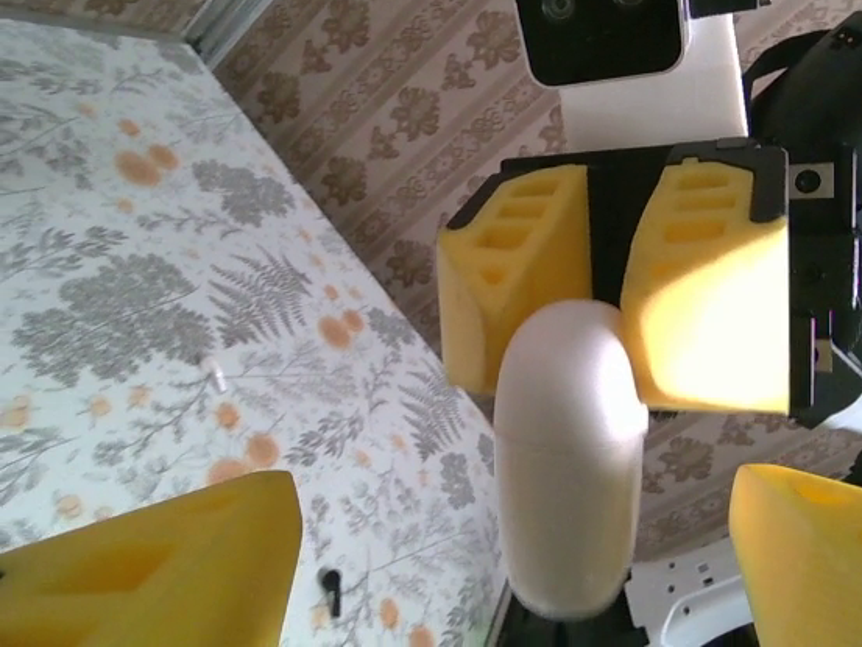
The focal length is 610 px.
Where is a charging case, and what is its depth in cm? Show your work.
Location: (569, 460)
Endpoints: (496, 460), (642, 460)
Size in the image = 642 - 496 = 146 px
True size ≈ 2.2 cm
Distance = focal length * true size / size in the image = 610 * 2.2 / 146 = 9.2 cm
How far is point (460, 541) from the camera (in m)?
0.60
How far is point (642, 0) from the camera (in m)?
0.15
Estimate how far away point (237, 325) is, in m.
0.54
